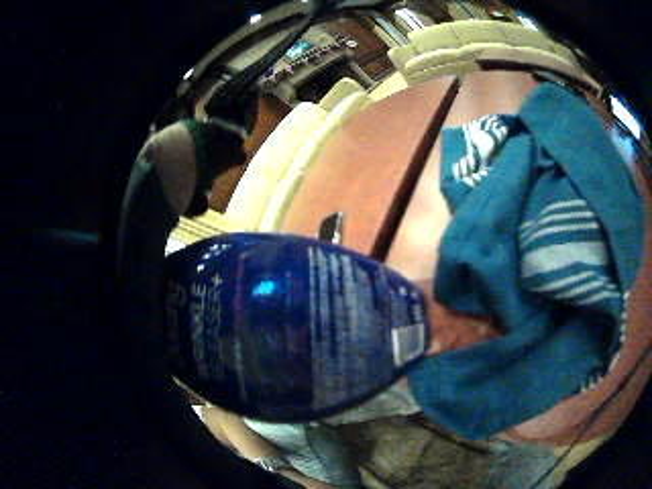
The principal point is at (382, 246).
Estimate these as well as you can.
In this photo, of the spot at pixel (379, 255) and the spot at pixel (341, 216), the more distant one is the spot at pixel (341, 216).
The estimated distance from the spot at pixel (341, 216) to the spot at pixel (400, 190) is 14cm.
In camera coordinates, the spot at pixel (400, 190) has a depth of 28cm.
